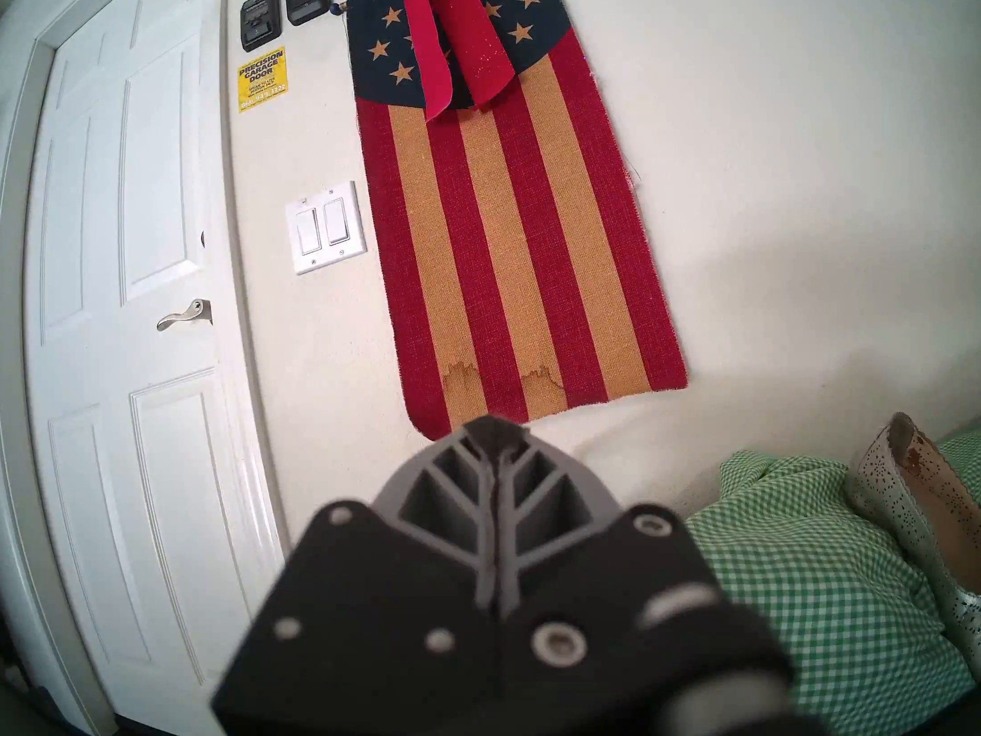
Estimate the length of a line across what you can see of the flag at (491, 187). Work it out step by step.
Physical size ≈ 34.3 cm
Edges: (372, 214), (621, 158)
Size in the image = √((621 - 372)² + (214 - 158)²) = 255 px
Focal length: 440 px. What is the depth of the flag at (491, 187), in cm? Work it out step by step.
Distance = focal length × physical size / size in the image = 440 × 34.3 / 255 = 59.2 cm
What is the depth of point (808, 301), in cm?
49.2
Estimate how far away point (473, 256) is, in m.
0.572
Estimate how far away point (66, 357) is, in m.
0.833
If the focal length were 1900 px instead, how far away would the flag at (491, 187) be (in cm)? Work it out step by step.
Distance = focal length × physical size / size in the image = 1900 × 34.3 / 255 = 255.6 cm
